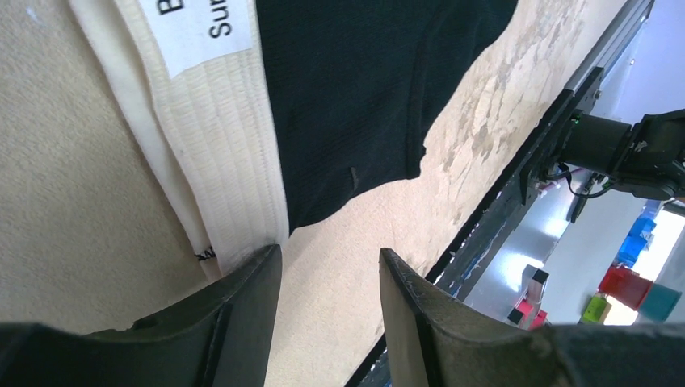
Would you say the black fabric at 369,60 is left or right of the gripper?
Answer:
Right
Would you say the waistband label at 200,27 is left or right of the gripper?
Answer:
Left
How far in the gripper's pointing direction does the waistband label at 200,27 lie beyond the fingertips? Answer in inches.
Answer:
Approx. 0.6in
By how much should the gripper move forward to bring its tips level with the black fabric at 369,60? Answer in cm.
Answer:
Approx. 6.1cm
